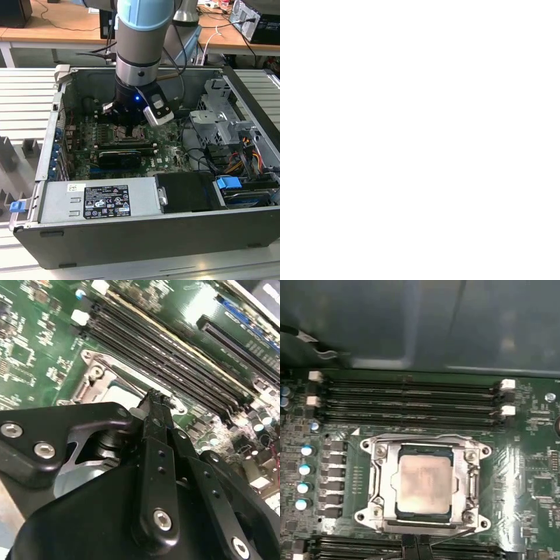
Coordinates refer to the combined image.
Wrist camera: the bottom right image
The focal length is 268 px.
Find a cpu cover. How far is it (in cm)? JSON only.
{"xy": [380, 480], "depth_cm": 20.3}
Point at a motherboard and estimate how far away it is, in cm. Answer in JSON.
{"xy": [535, 480], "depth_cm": 20.5}
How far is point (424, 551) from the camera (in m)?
0.132
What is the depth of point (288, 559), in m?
0.201
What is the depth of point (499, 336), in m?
0.165
